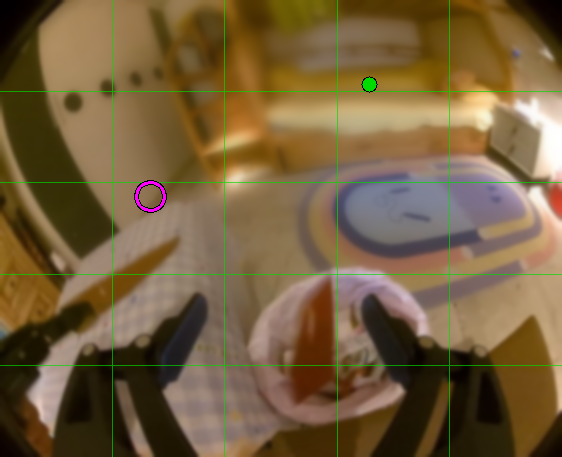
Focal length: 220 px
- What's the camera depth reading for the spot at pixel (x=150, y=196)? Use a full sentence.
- The spot at pixel (x=150, y=196) sits 149.7 cm from the camera.
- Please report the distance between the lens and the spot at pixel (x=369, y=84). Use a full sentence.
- The spot at pixel (x=369, y=84) sits 153.1 cm from the camera.
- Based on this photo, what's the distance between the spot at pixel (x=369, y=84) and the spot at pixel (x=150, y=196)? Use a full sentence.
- Measured point to point, the spot at pixel (x=369, y=84) and the spot at pixel (x=150, y=196) are 217.4 cm apart.
